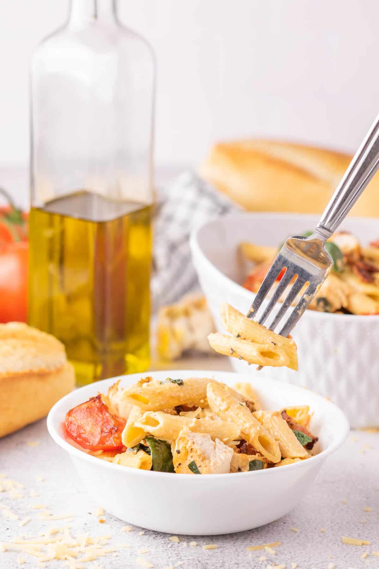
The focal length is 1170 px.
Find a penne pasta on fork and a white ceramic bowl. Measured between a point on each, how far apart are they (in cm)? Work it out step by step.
Penne pasta on fork: at (252, 342), depth ≈ 56.9 cm
White ceramic bowl: at (204, 491), depth ≈ 52.1 cm
Difference across the image ≈ 6.9 cm
Depth difference = 56.9 - 52.1 = 4.8 cm
Straight-line distance = √(difference across the image² + depth difference²) = √(6.9² + 4.8²) = 8.4 cm
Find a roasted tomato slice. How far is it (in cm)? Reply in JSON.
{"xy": [94, 426], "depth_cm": 56.6}
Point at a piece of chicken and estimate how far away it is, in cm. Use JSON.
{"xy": [200, 454], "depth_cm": 52.5}
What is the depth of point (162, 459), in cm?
54.4
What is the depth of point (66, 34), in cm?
74.7
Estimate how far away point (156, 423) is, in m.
0.553
